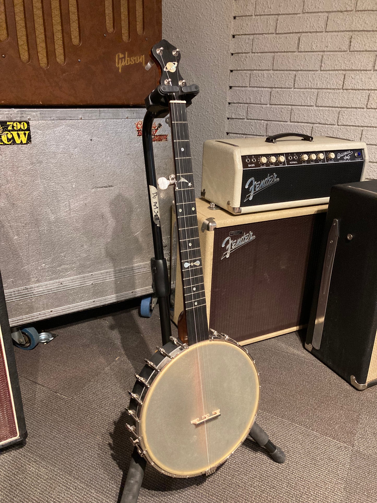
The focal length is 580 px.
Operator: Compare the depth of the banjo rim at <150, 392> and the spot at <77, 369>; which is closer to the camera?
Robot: banjo rim at <150, 392>
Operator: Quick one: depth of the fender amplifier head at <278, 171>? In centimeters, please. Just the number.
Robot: 161.0
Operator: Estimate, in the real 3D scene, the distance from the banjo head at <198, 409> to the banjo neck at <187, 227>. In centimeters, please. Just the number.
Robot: 38.4
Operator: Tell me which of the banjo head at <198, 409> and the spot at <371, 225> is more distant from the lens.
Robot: spot at <371, 225>
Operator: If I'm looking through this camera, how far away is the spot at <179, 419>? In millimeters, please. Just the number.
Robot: 1193
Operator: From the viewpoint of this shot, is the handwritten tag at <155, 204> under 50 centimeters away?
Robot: no
